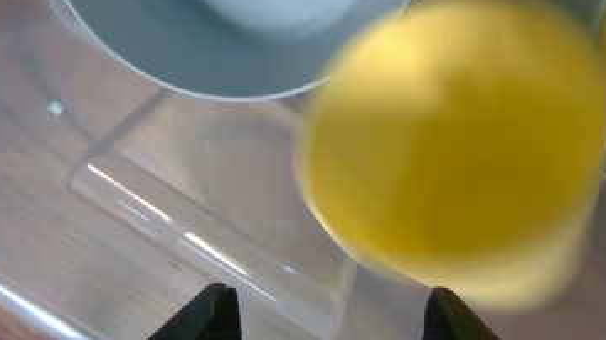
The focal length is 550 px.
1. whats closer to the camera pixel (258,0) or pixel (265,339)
pixel (258,0)
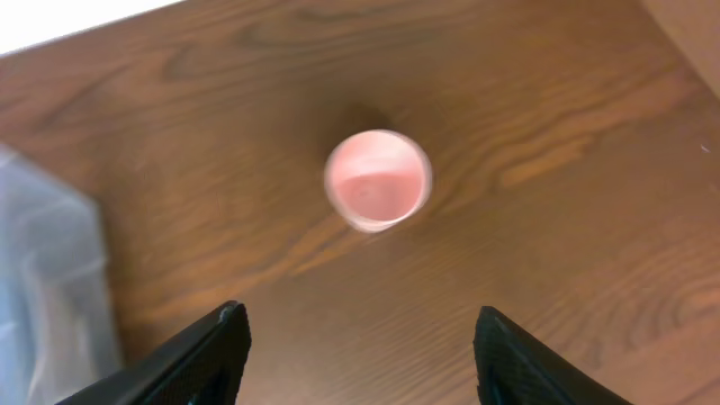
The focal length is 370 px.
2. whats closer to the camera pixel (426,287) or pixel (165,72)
pixel (426,287)
